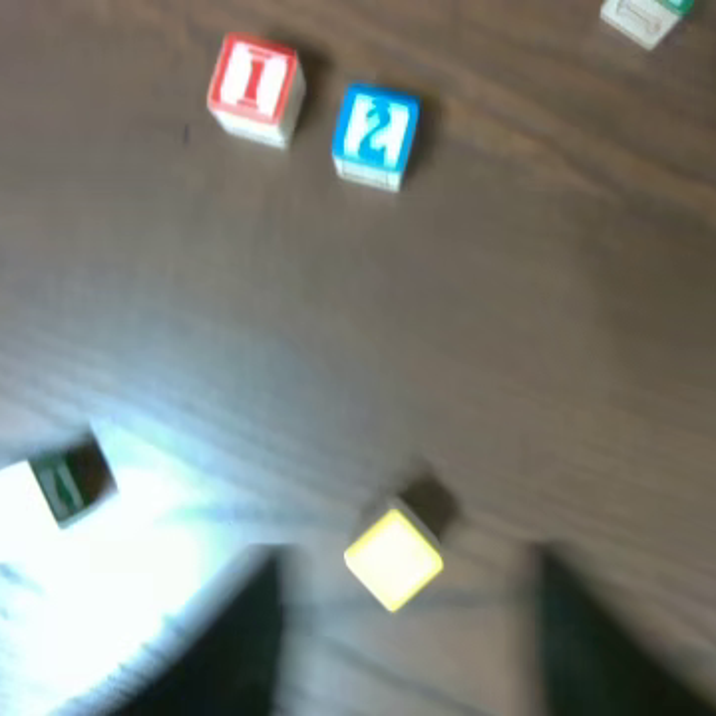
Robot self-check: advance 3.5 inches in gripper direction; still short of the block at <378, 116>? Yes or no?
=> yes
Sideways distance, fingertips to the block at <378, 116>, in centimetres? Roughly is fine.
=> left by 1 centimetre
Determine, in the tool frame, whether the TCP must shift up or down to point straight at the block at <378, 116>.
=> up
